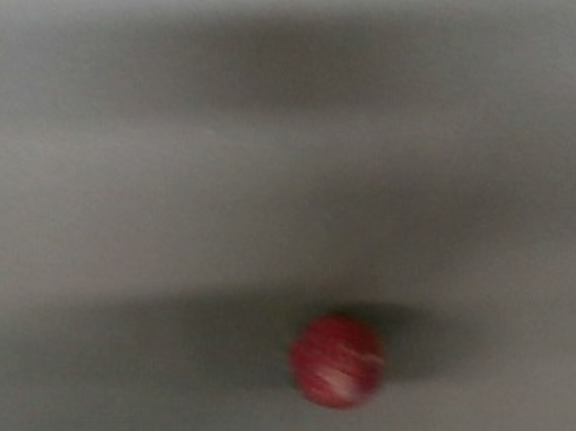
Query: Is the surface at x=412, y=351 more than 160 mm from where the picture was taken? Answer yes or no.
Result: Yes.
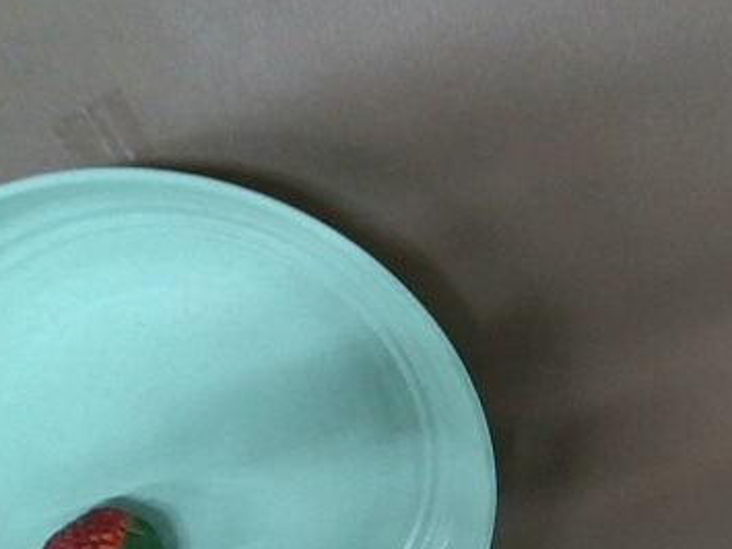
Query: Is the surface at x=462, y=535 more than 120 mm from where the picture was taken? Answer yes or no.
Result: Yes.
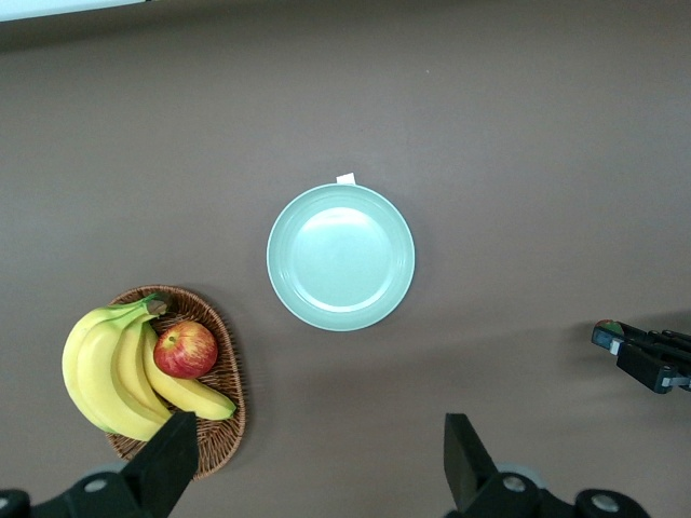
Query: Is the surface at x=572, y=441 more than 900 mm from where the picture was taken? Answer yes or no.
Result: No.
